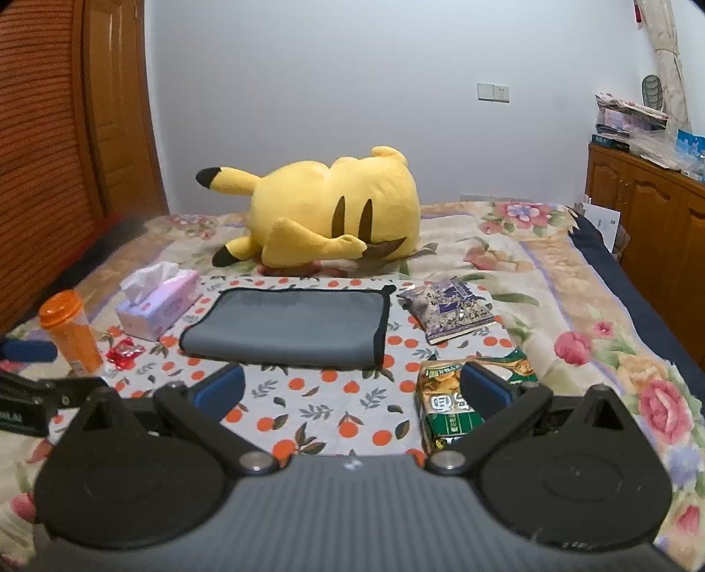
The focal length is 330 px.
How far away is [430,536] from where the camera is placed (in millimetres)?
37

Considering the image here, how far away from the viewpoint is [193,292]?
0.57m

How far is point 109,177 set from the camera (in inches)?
52.40

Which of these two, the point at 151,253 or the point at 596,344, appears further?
the point at 151,253

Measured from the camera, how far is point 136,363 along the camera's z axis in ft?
1.41

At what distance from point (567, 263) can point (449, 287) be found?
0.39m

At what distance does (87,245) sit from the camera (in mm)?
752

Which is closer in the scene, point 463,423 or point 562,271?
point 463,423

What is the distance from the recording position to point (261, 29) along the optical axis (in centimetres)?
129.3

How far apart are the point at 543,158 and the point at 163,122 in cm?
227.4

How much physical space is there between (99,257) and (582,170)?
2.25m

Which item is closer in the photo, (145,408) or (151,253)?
(145,408)

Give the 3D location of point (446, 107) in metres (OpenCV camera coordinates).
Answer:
(0.472, -0.930, 1.435)

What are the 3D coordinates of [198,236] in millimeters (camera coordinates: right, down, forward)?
(-491, -168, 936)

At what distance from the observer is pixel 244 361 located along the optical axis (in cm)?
43.3

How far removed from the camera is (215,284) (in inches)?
25.54

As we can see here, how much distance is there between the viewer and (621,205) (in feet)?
3.76

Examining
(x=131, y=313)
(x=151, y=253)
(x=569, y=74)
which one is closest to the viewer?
(x=131, y=313)

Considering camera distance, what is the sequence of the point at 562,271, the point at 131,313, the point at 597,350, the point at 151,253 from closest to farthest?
the point at 597,350 → the point at 131,313 → the point at 562,271 → the point at 151,253

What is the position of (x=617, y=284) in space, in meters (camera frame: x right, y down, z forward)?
(0.610, -0.011, 0.574)

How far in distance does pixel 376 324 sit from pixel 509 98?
5.142 feet

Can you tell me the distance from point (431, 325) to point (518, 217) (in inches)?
24.80

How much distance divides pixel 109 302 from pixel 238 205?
4.562 feet
